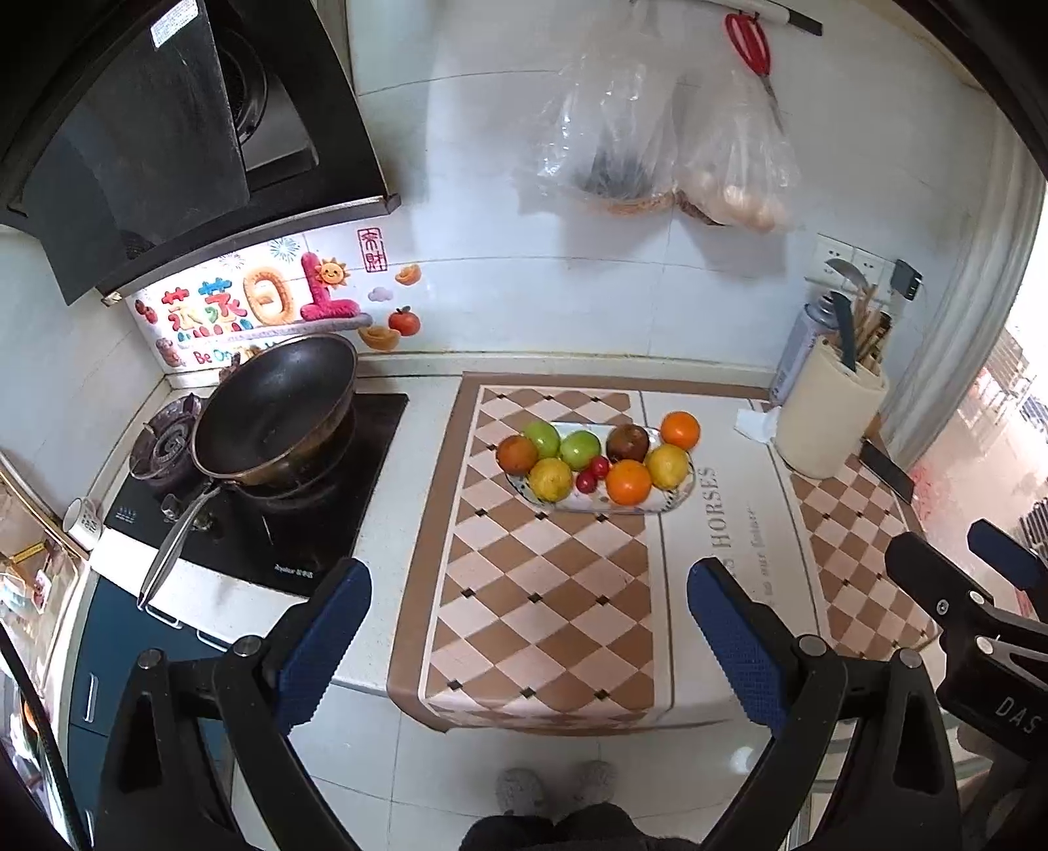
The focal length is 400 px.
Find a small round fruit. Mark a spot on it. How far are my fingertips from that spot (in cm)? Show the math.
Where the fingertips would meet: at (525, 548), depth ≈ 13.1 cm
Small round fruit: at (627, 483), depth ≈ 51.3 cm
Ahead = object depth − fingertip depth = 51.3 − 13.1 = 38.2 cm
Right of the fingertips ≈ 13.3 cm
Down from the fingertips ≈ 1.7 cm
Straight-line distance = √(ahead² + right² + down²) = √(38.2² + 13.3² + 1.7²) = 40.5 cm
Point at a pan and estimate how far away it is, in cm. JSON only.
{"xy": [267, 429], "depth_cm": 58.9}
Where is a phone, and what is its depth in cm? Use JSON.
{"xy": [871, 456], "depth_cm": 57.3}
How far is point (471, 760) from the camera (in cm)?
88.0
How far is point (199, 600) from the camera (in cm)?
43.7
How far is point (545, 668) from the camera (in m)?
0.408
